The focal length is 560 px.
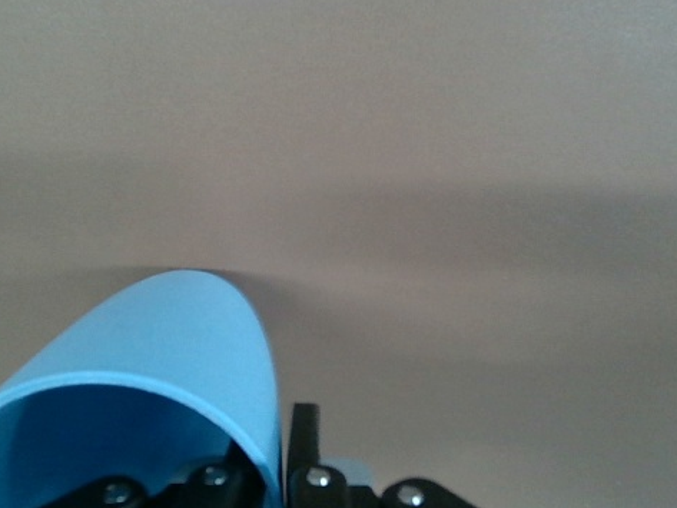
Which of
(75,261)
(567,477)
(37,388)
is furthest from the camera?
(567,477)

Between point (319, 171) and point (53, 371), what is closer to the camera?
point (53, 371)

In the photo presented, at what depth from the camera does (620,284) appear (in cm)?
21.8

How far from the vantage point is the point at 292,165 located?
202 mm

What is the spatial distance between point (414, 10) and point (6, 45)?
14.3 centimetres

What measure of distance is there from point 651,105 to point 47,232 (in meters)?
0.227

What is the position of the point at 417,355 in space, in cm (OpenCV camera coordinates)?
(3.1, 4.1, 22.5)

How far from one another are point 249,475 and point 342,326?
9.9 cm

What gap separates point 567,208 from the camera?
0.208 m

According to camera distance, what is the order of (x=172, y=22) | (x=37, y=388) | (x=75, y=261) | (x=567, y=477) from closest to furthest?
(x=37, y=388) < (x=172, y=22) < (x=75, y=261) < (x=567, y=477)

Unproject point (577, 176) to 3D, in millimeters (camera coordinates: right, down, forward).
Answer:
(88, -28, 205)

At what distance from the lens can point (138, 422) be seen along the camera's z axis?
0.647 ft

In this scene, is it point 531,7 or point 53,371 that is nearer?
point 53,371

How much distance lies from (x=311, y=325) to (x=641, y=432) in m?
0.147

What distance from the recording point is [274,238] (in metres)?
0.209

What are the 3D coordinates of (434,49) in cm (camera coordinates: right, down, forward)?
(3.3, -7.1, 19.1)

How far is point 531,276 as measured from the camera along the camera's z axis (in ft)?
0.709

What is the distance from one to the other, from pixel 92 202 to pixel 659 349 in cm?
23.0

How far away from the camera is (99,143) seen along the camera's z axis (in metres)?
0.198

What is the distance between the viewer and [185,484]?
0.117 meters

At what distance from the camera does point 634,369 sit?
0.750 ft

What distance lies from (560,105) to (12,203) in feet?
0.673
